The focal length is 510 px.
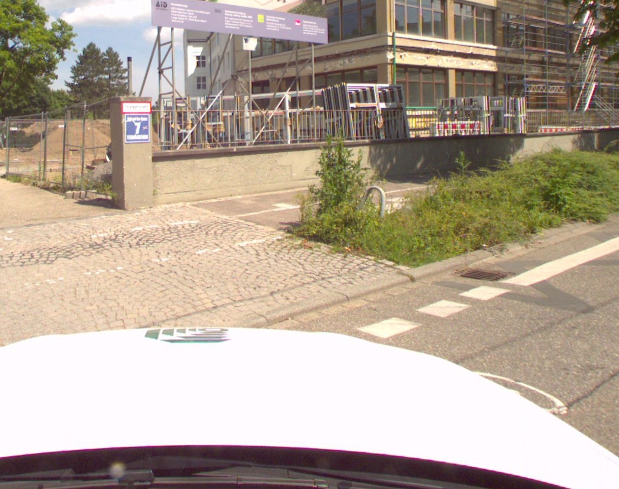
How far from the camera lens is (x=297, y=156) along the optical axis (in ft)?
37.9

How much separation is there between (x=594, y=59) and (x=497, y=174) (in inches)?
1678

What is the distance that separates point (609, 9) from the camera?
1323 centimetres

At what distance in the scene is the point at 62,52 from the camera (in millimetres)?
30690

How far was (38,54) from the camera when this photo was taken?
2715 cm

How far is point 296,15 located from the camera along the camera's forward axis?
38.2 feet

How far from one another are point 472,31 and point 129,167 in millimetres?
31478

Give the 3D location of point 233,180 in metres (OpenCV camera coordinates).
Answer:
(-1.53, -1.23, 10.34)

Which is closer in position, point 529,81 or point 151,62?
point 151,62

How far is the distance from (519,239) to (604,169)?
3.78 m

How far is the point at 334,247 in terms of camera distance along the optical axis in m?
6.92

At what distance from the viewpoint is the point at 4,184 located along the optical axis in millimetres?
13064

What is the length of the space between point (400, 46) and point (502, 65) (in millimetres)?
10983

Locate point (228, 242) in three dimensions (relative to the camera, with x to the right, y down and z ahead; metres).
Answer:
(-1.09, -0.01, 6.88)

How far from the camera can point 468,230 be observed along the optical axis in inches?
304

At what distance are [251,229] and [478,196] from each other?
12.5ft

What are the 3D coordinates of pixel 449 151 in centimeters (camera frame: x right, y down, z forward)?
(378, -265, 1572)

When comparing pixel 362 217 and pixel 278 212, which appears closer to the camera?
pixel 362 217

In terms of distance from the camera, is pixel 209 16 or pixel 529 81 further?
pixel 529 81

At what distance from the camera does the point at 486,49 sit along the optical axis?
34.7 m

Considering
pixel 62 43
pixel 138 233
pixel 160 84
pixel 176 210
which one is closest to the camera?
pixel 138 233

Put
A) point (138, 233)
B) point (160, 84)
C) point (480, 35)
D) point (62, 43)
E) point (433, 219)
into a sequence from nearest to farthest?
point (138, 233)
point (433, 219)
point (160, 84)
point (62, 43)
point (480, 35)

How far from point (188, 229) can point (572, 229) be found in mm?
5593
